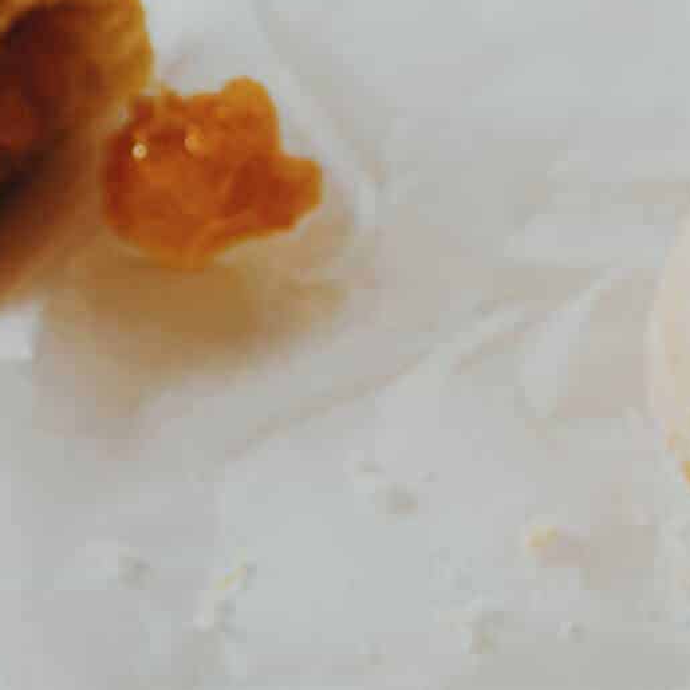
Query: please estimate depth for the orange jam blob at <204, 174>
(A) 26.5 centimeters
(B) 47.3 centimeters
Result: (B)
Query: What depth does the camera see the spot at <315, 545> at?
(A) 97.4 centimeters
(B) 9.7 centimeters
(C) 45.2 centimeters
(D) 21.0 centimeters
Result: (C)
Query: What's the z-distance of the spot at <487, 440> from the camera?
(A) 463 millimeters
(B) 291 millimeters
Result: (A)
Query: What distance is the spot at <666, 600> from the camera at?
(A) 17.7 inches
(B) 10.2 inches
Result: (A)
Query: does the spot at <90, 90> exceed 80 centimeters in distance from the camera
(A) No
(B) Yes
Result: (A)
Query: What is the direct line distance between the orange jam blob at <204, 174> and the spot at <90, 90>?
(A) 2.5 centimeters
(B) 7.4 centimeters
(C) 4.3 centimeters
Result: (A)
